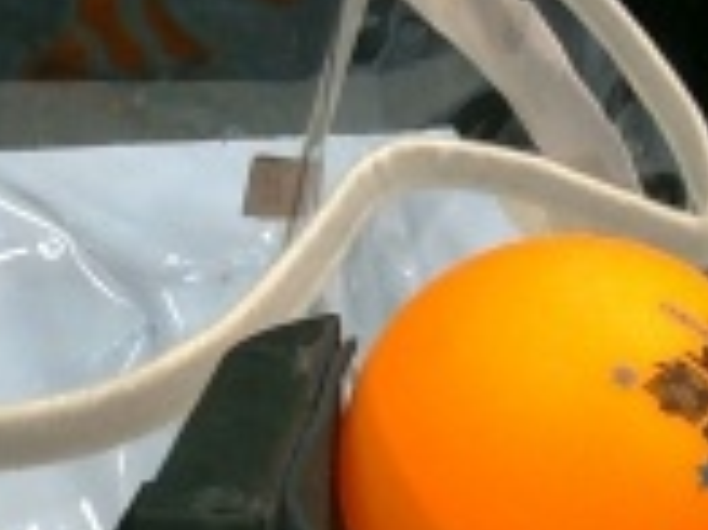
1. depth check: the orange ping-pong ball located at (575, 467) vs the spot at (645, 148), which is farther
the spot at (645, 148)
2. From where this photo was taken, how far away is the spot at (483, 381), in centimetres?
8.9cm
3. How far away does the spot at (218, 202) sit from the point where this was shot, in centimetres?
49.7cm
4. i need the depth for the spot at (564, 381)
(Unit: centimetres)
8.7cm
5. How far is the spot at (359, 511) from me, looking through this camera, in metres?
0.093m
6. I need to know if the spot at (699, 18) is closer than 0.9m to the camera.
no
